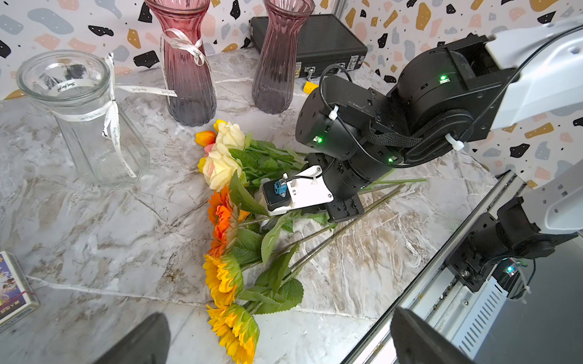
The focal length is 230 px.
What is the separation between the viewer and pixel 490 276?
486 millimetres

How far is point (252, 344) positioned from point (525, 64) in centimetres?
36.5

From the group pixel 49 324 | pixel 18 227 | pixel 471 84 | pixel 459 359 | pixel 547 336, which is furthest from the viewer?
pixel 547 336

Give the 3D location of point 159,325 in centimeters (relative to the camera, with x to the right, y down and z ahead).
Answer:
(-5.0, 5.1, 8.3)

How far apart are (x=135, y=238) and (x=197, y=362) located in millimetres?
197

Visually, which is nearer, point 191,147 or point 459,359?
point 459,359

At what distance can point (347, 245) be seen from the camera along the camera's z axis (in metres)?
0.444

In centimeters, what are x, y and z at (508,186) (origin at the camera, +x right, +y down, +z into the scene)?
(57.8, 1.3, 64.8)

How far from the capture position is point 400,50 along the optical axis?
0.792m

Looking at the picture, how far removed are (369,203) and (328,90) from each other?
13.51 inches

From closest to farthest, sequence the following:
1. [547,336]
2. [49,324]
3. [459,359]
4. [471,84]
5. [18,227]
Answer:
[459,359]
[471,84]
[49,324]
[18,227]
[547,336]

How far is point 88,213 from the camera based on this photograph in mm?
361

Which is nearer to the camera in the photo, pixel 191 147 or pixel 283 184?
pixel 283 184

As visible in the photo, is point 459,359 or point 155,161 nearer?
point 459,359

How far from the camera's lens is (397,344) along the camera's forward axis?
0.298ft

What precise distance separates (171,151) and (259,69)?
24.9cm

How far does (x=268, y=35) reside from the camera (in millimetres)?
467

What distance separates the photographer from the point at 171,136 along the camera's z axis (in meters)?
0.474

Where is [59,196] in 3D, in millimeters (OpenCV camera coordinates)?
(-382, 22, 363)

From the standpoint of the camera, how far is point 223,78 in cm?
60.5

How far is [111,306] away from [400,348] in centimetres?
38.1

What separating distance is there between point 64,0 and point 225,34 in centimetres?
35.3

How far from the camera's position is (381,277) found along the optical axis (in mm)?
428
